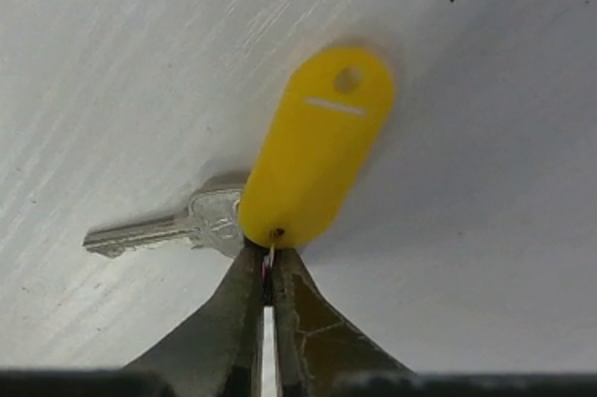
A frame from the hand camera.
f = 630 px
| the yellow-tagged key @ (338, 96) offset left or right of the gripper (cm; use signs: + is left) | -1.4 |
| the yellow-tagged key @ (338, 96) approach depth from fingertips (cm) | 0.8 |
